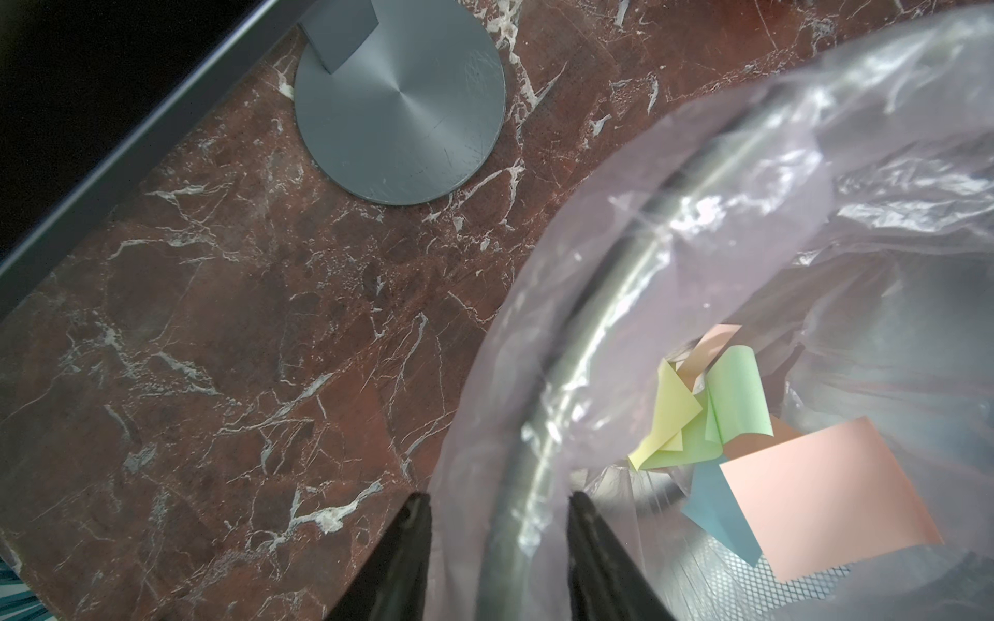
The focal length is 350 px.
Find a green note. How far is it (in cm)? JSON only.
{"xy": [733, 380], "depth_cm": 21.9}
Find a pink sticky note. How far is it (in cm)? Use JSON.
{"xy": [833, 507], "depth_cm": 16.9}
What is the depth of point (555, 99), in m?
0.34
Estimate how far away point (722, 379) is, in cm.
22.9
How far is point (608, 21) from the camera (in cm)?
34.7
